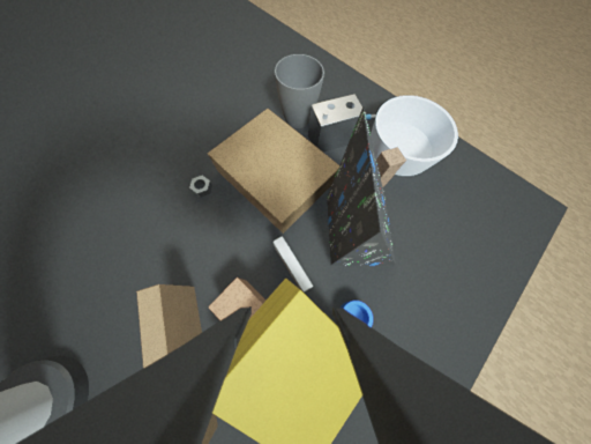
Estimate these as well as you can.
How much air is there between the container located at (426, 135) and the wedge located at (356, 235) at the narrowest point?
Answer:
4.7cm
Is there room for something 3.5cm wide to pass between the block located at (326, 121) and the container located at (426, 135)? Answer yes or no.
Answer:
no
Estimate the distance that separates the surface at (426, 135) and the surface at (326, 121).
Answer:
19.3cm
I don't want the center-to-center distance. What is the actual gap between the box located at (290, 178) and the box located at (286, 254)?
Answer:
1.6cm
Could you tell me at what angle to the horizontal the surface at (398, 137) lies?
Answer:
0°
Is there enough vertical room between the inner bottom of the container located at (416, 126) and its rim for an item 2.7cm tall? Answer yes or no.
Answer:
yes
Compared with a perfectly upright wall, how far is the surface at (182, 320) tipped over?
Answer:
0°
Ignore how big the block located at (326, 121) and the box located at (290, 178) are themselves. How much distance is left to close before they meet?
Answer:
2.0cm
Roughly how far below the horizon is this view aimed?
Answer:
71°
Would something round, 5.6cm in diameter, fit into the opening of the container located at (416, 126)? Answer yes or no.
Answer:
yes
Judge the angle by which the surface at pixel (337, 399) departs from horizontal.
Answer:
28°
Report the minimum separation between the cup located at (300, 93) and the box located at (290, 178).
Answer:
2.1cm
